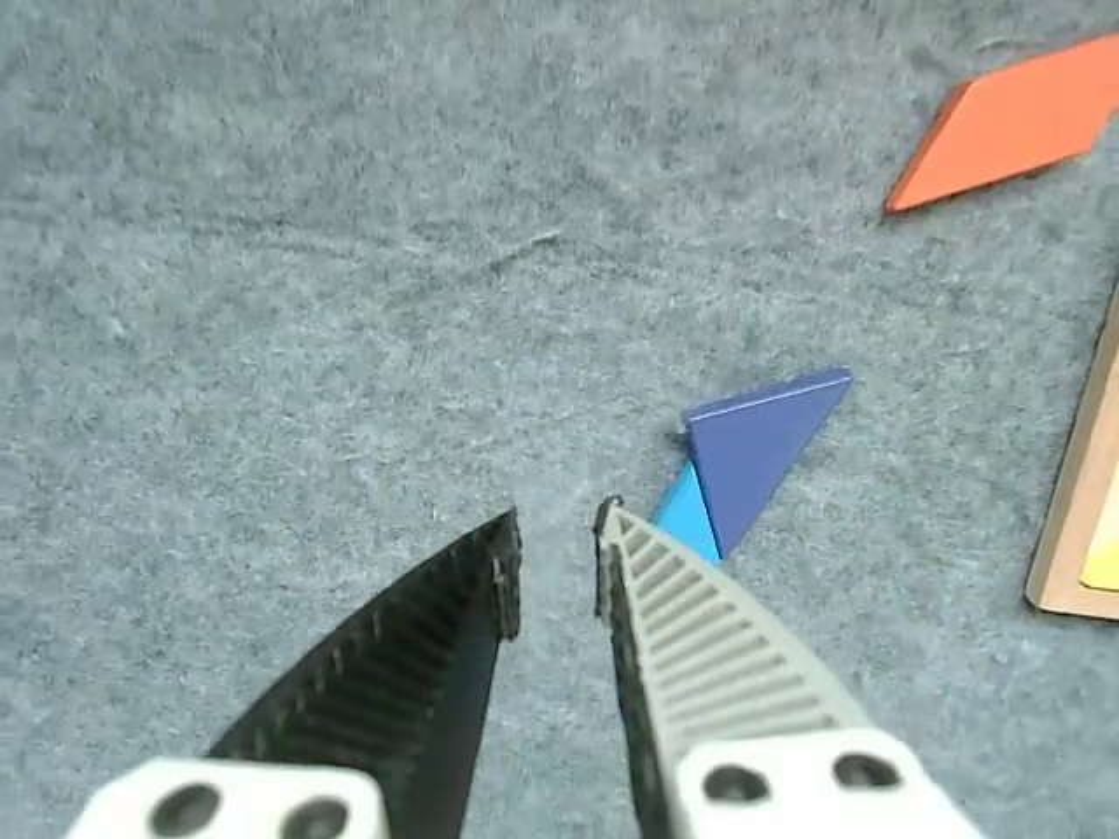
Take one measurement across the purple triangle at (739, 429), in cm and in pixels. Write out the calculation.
Physical span ~ 3.0 cm
Opposite edges: (703, 404), (790, 466)
Span in the image = sqrt((790 - 703)**2 + (466 - 404)**2) = 107 px
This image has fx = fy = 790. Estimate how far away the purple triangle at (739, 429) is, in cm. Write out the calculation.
Depth = focal length * physical span / span in the image = 790 * 3.0 / 107 = 22.1 cm
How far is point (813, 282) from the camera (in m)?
0.216
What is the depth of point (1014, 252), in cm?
21.3
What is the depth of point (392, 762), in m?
0.081
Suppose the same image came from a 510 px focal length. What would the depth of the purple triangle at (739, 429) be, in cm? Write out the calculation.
Depth = focal length * physical span / span in the image = 510 * 3.0 / 107 = 14.3 cm
